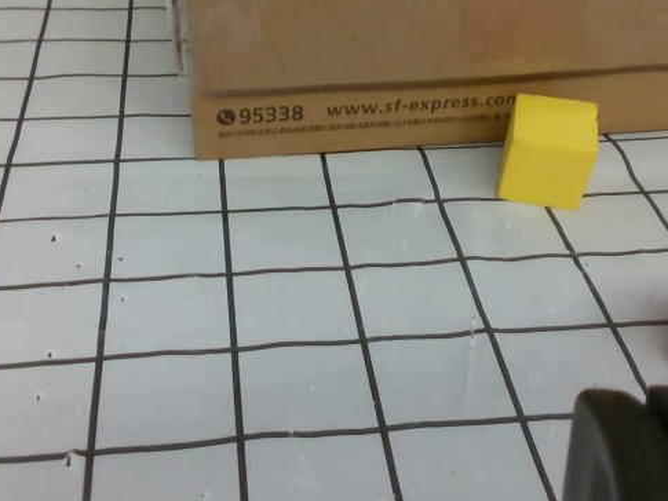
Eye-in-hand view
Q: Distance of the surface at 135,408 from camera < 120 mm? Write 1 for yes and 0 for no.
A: 0
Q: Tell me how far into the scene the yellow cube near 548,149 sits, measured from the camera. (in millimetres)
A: 357
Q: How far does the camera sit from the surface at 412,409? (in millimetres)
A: 289
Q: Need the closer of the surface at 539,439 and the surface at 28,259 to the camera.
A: surface at 539,439
